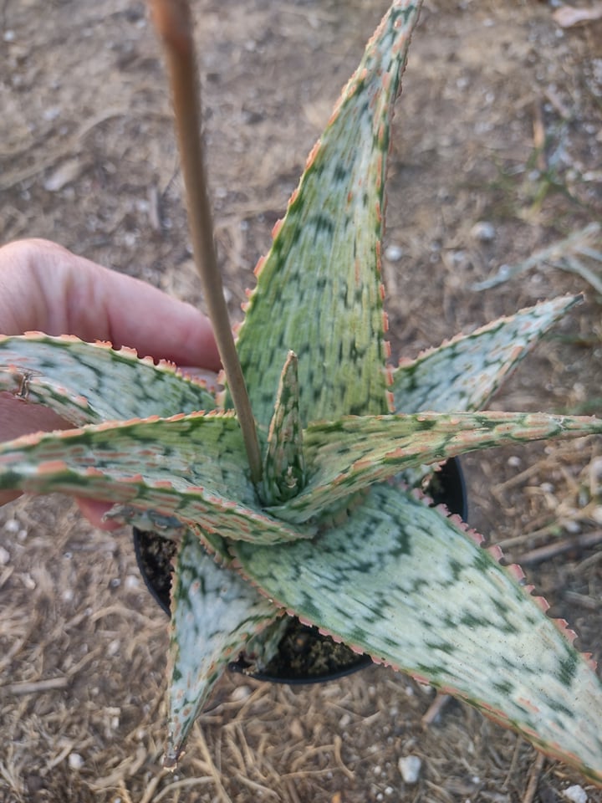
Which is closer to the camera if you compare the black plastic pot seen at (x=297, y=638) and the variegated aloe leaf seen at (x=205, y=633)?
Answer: The variegated aloe leaf.
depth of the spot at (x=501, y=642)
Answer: 220 millimeters.
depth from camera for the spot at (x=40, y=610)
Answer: 354 millimeters.
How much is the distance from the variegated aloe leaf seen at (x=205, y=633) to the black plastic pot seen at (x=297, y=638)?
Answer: 62 millimeters.
